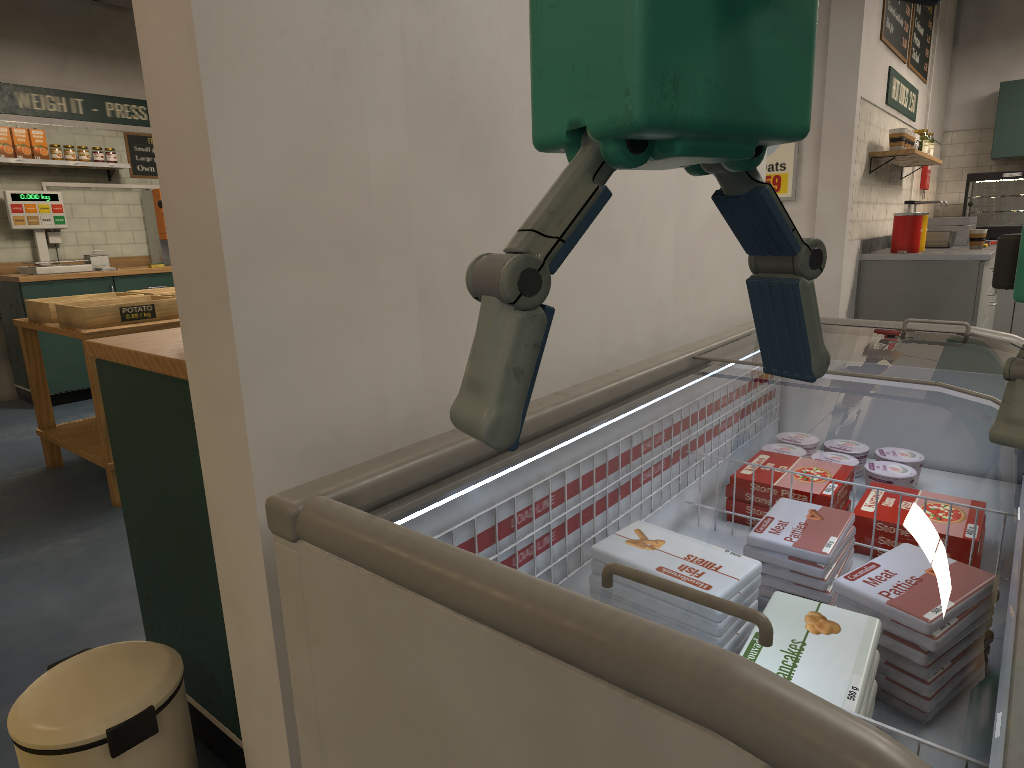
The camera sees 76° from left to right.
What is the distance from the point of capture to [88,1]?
4.780m

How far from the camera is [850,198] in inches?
132.66

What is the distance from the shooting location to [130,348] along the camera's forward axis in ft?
4.138

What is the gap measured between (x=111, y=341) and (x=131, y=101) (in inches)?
187.02

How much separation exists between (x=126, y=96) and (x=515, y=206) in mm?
5144

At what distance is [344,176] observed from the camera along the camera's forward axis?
0.968 meters

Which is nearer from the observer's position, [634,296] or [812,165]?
[634,296]

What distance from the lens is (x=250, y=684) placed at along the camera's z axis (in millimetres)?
1052

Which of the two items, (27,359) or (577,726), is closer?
(577,726)

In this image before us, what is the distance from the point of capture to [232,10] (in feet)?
2.663

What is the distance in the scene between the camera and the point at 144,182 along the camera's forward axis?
5.217m

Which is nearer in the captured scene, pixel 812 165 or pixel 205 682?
pixel 205 682

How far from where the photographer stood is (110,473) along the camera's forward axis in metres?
2.702

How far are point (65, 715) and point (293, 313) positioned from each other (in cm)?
71.7

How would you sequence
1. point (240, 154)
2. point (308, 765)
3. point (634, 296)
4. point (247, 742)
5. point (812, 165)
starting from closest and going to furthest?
point (240, 154)
point (308, 765)
point (247, 742)
point (634, 296)
point (812, 165)

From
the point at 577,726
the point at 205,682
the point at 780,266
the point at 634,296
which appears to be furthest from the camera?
the point at 634,296

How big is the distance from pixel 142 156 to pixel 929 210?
6.459 m

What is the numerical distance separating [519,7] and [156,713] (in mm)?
1373

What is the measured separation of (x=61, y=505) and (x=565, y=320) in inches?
98.59

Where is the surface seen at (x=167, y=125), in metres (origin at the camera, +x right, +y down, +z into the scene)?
(-0.453, -0.340, 0.863)

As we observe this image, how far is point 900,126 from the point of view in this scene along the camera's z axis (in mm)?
4151

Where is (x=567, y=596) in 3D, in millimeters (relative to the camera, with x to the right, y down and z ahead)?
(50, 193, 597)

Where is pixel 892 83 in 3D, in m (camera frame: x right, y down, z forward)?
(2.178, -1.720, 3.758)
